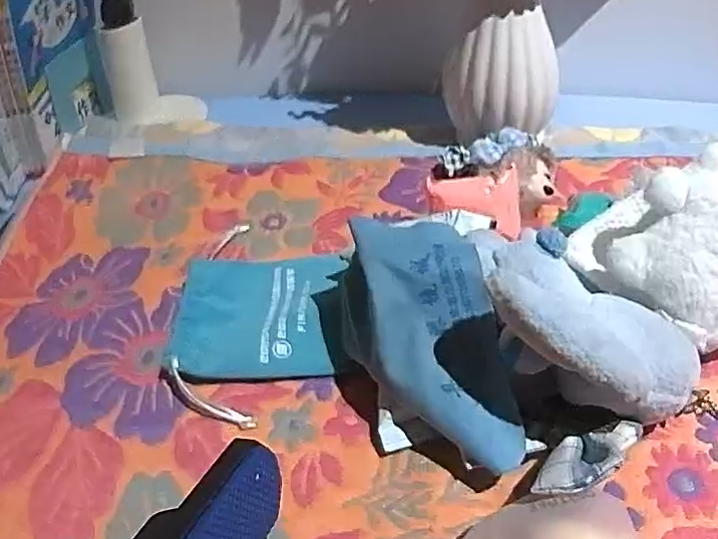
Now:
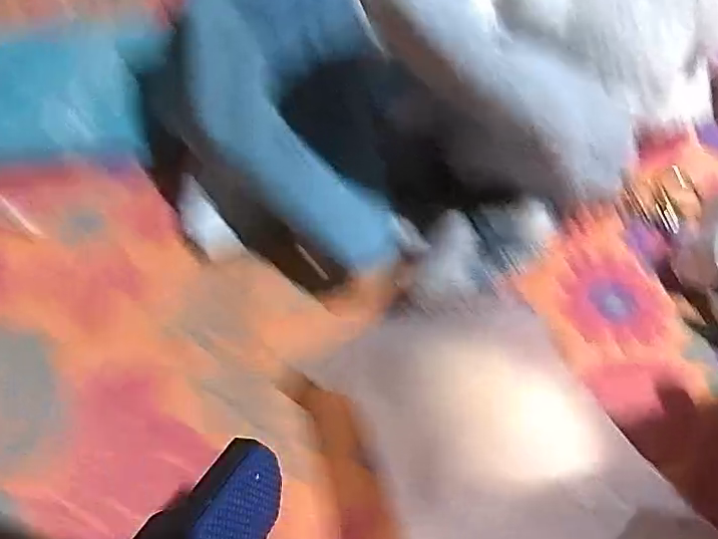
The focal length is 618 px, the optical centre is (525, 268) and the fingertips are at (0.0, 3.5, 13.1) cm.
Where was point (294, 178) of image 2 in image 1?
[451, 407]
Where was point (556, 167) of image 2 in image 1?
[631, 402]
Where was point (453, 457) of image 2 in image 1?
out of view
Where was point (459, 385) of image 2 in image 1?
out of view
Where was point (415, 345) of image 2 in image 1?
[535, 521]
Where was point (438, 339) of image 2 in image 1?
[551, 517]
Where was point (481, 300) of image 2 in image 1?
[581, 492]
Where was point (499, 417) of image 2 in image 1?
out of view
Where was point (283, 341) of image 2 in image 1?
[444, 516]
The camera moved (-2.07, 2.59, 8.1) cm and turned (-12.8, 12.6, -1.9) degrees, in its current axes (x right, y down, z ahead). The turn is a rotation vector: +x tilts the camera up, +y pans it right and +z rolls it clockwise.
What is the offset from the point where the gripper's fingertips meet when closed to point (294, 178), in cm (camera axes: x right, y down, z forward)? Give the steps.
Same point in image 1: (451, 407)
Lens distortion: too large to triangulate
Depth ~ 16.6 cm
Right of the camera ~ -6.6 cm
Down from the camera ~ -2.6 cm
From the fingertips = (right, down, depth) - fingertips = (-6.6, -2.6, 16.6) - (0.0, 3.5, 13.1) = (-6.6, -6.1, 3.5) cm
Between the fingers? no
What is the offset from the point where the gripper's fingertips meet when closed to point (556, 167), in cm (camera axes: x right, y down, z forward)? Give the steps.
Same point in image 1: (631, 402)
Lens distortion: small
Corrected for the turn = (631, 402) rotated by (12.8, -12.6, 1.9) degrees = (491, 262)
Parallax in y = 262 - 167 = 95 px
Pixels from centre = 262 - 268 = -6 px
Depth = (focal length * move down - pixels from centre * move ahead) / parallax = (618 * 2.59 - (-6) * 8.1) / 95 = (1600.62 - (-48.6)) / 95 = 1649.22 / 95 = 17.4 cm
Right of the camera = (x - centre x) * depth / focal length = (556 - 525) * 17.4 / 618 = 0.9 cm
Down from the camera = (y - centre y) * depth / focal length = (167 - 268) * 17.4 / 618 = -2.8 cm
From the fingertips = (right, down, depth) - fingertips = (0.9, -2.8, 17.4) - (0.0, 3.5, 13.1) = (0.9, -6.3, 4.3) cm
Between the fingers? no
